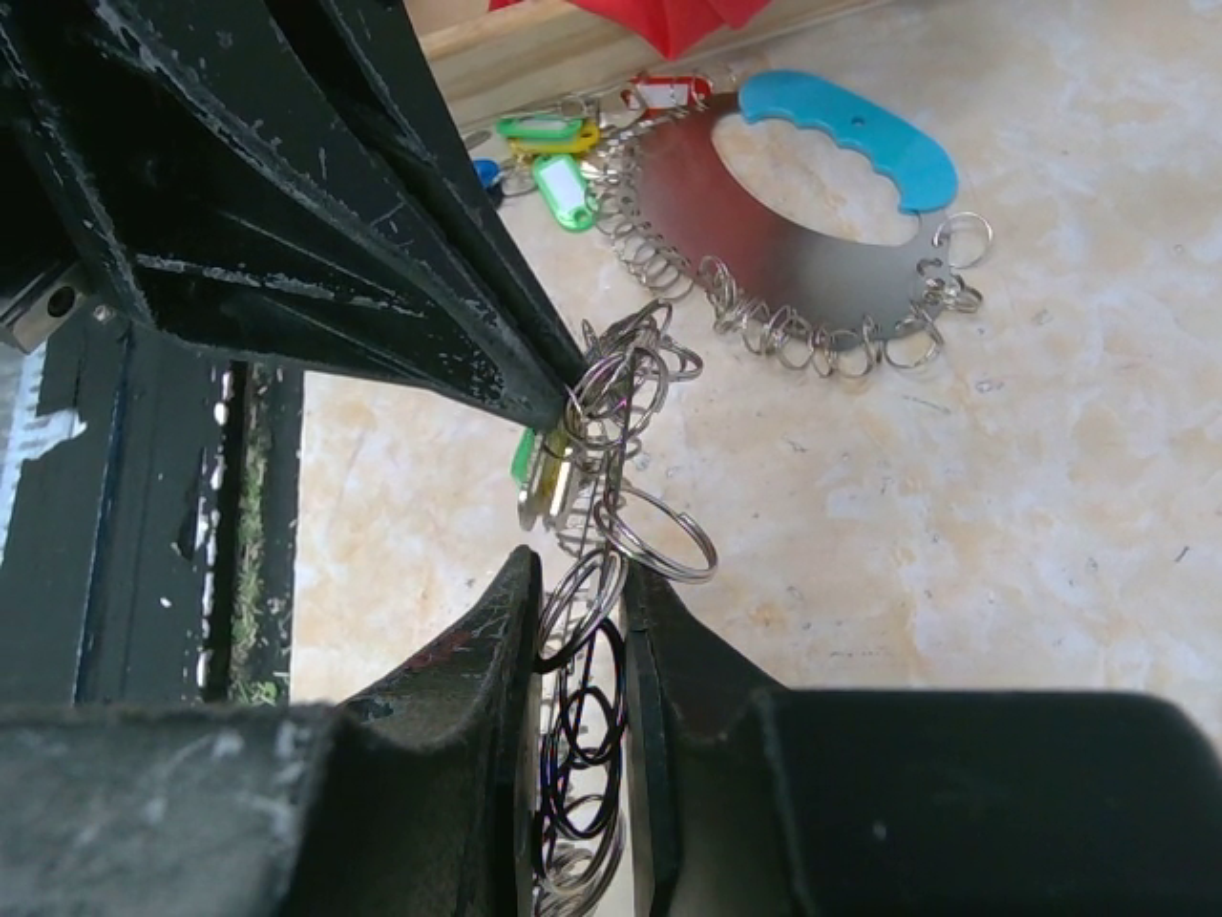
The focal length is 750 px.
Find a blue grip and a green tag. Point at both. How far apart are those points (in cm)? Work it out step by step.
Blue grip: pixel (902, 153), depth ≈ 34.0 cm
Green tag: pixel (558, 172), depth ≈ 37.2 cm
Offset in the image plane ≈ 15.9 cm
Depth offset = 37.2 - 34.0 = 3.2 cm
Total distance = sqrt(offset in the image plane^2 + depth offset^2) = sqrt(15.9^2 + 3.2^2) = 16.2 cm
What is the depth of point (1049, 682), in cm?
26.7
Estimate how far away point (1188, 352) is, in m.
0.292
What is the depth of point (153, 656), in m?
0.339
